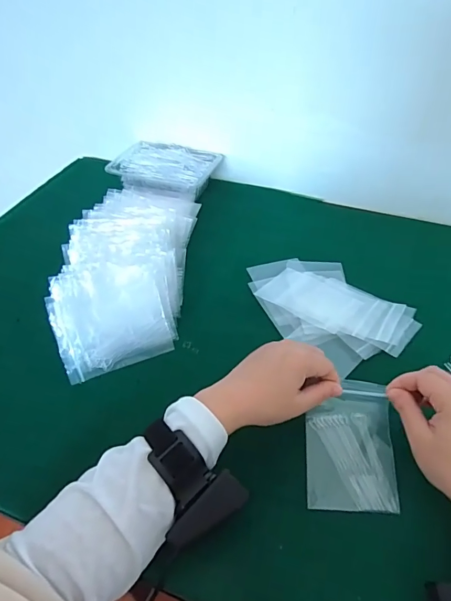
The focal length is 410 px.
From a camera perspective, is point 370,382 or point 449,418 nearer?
point 449,418

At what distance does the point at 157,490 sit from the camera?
0.32m

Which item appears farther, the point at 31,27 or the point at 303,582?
the point at 31,27

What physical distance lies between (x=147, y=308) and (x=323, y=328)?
0.692 ft

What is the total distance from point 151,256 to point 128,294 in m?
0.06

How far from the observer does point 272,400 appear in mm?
364

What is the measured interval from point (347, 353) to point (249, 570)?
0.861 feet

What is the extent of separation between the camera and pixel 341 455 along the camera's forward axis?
37.9cm

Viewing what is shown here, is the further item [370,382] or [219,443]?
[370,382]

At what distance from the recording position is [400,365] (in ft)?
1.54

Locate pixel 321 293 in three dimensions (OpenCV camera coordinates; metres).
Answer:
(0.127, -0.009, 0.543)

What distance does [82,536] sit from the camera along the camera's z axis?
1.001ft

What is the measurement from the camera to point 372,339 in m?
0.48

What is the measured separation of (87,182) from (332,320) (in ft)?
1.99

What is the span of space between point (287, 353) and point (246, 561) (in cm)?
25.2

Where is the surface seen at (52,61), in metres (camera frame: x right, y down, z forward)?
(-0.406, -0.561, 0.956)

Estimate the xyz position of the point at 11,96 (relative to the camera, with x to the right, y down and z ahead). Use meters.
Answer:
(-0.493, -0.470, 0.942)

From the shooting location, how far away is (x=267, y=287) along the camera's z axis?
1.816 ft

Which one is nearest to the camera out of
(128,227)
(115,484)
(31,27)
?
(115,484)

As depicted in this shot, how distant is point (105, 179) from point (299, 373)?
0.69m

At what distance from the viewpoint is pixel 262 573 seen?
1.449 ft

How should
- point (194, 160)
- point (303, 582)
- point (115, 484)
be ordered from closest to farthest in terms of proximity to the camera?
point (115, 484) < point (303, 582) < point (194, 160)

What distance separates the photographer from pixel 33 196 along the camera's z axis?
2.454 feet
